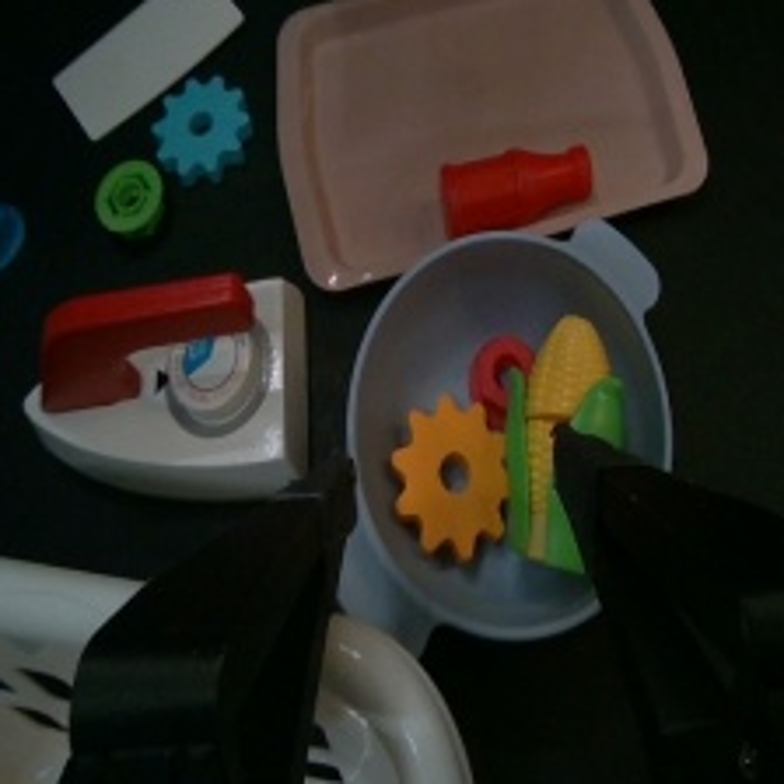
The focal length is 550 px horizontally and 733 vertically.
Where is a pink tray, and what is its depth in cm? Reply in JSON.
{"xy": [558, 50], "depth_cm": 33.9}
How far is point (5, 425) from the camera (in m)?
0.272
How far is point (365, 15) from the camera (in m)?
0.343
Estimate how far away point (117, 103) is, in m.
0.334
